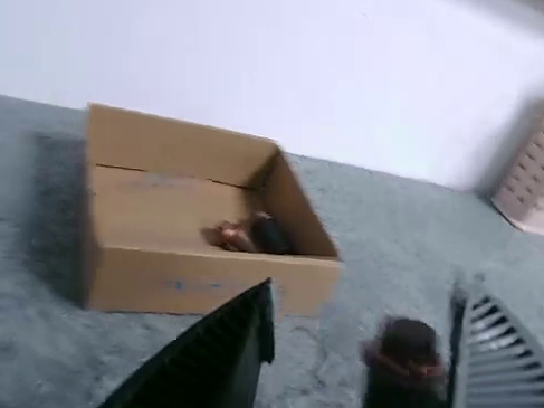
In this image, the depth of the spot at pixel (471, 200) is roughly 0.630 m.
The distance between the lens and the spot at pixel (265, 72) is 0.498 m.
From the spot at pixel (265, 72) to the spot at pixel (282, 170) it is 0.118 m.
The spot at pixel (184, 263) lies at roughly 0.276 m from the camera.
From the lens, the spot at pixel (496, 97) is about 0.605 m away.
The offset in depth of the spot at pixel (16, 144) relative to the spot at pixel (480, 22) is -0.155 m.
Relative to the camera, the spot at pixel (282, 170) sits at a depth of 0.436 m.
